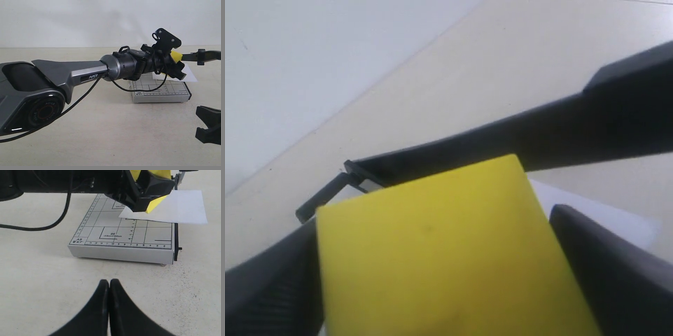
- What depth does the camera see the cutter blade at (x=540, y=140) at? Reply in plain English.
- It's roughly 12.4 centimetres from the lens.
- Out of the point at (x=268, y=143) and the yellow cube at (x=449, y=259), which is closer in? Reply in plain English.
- The yellow cube at (x=449, y=259) is in front.
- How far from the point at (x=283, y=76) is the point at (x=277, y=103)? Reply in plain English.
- Straight line: 2.5 centimetres.
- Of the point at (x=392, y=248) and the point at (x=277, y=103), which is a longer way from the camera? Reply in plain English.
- The more distant is the point at (x=277, y=103).
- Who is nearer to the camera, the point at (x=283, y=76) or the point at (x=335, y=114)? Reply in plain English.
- The point at (x=283, y=76), it seems.
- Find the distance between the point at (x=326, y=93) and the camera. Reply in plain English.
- The depth is 35.5 centimetres.
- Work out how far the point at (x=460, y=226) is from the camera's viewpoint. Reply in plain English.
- About 9.2 centimetres.
